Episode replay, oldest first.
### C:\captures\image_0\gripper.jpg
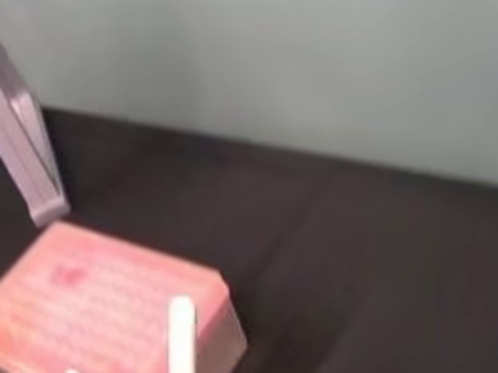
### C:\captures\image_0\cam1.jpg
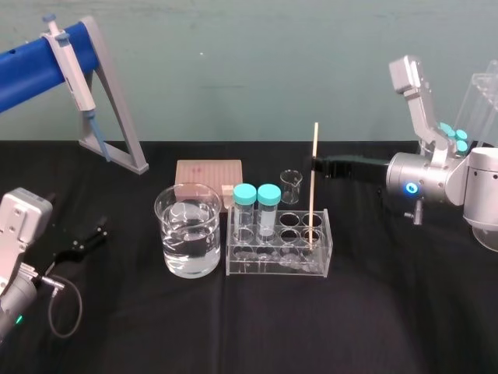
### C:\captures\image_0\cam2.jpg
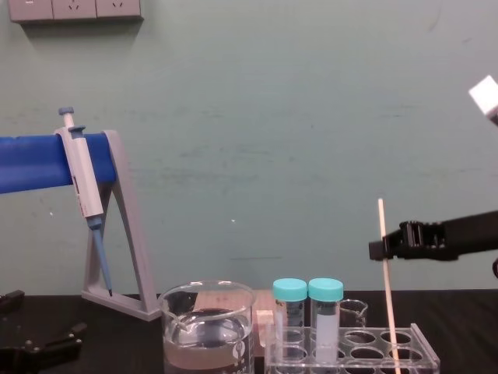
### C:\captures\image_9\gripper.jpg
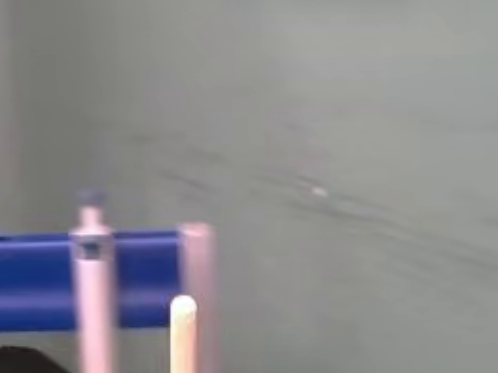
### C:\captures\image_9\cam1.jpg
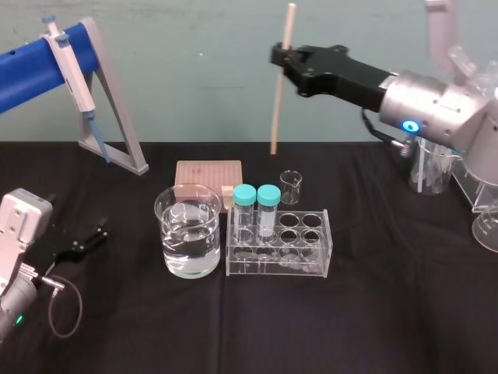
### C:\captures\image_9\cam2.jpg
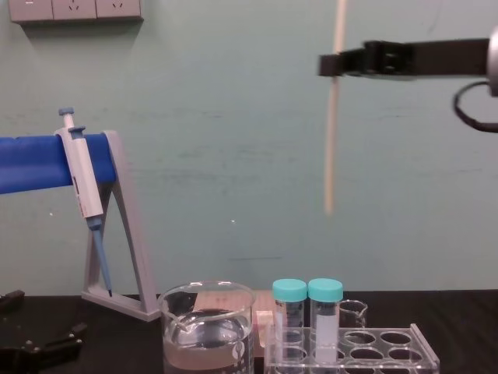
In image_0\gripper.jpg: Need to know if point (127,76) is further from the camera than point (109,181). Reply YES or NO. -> YES.
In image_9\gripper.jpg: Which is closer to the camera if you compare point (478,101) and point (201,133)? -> Point (478,101).
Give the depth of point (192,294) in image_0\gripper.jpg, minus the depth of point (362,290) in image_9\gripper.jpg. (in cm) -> -54.0 cm.
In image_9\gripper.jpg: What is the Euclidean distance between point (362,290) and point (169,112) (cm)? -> 37.8 cm.
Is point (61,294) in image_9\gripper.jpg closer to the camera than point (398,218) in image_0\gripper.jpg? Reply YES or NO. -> NO.
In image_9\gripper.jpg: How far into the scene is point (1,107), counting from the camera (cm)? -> 143.6 cm.
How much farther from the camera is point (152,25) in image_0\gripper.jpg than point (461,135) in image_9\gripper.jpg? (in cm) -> 15.8 cm.
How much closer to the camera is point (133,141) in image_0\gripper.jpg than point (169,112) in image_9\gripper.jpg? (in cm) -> 52.3 cm.
